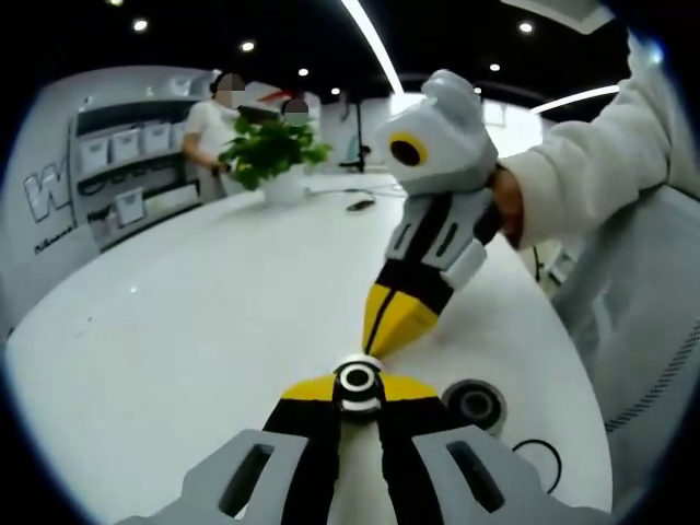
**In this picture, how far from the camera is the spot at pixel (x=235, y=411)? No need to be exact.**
approximately 0.12 m

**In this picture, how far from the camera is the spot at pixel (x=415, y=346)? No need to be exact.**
approximately 0.17 m

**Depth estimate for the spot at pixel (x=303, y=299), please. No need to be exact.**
approximately 0.23 m

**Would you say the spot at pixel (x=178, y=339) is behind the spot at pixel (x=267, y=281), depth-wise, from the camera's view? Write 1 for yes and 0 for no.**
0

